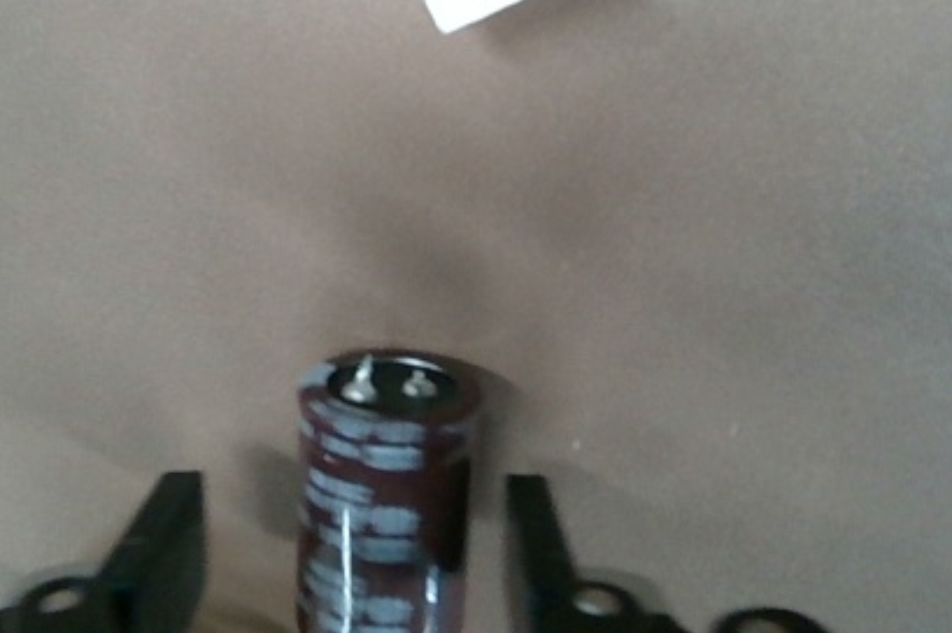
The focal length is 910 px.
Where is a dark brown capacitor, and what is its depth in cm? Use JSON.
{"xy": [380, 510], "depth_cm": 14.1}
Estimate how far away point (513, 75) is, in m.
0.147
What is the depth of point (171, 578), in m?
0.137
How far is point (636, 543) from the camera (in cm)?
16.4
